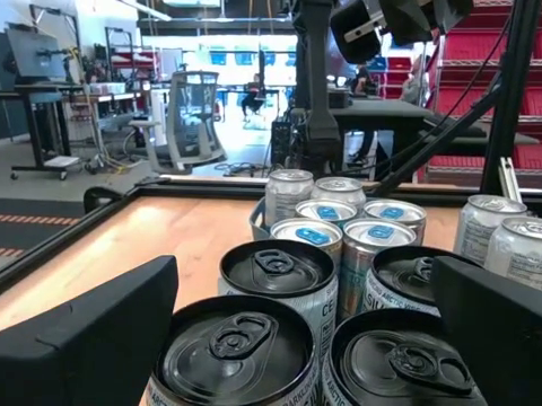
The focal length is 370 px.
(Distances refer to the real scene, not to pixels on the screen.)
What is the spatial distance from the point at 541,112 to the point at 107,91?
14.517ft

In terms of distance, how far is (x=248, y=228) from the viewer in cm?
70.9

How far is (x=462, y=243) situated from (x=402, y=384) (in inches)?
12.41

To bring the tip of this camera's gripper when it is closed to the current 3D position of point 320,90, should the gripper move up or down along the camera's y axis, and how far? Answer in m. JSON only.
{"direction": "up", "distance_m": 0.238}

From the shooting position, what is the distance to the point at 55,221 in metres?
2.878

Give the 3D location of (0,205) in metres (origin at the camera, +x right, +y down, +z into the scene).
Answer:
(-2.343, 0.025, 3.192)

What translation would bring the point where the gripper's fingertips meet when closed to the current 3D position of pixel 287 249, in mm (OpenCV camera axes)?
(-4, 6, 92)

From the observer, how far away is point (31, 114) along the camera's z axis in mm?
3857

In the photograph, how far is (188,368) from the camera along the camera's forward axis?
119 mm

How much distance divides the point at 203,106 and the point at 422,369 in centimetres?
300.1

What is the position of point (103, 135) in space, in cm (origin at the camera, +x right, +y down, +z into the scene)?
(-214.4, -85.9, 471.6)

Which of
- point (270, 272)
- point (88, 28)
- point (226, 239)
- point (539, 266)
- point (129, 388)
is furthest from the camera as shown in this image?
point (88, 28)

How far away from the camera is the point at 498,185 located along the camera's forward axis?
0.767 meters

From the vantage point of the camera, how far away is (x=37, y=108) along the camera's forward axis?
406.5 centimetres

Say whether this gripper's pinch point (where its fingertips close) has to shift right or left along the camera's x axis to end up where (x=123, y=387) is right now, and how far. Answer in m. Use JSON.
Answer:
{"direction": "left", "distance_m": 0.044}

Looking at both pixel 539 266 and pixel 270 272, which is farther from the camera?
pixel 539 266

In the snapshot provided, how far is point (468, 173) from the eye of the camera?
1.702 m

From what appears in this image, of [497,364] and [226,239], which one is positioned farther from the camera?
[226,239]

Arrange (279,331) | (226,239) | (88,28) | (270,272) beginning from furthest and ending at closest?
(88,28) → (226,239) → (270,272) → (279,331)

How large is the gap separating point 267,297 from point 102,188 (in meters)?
0.720

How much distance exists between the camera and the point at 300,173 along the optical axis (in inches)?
19.31

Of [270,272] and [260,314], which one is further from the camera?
[270,272]

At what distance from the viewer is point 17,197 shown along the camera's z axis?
3383 millimetres

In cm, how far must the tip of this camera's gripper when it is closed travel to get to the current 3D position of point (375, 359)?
4.7

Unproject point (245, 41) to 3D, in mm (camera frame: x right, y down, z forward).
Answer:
(-339, -2181, 4933)

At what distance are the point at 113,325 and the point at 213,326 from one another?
0.230 feet
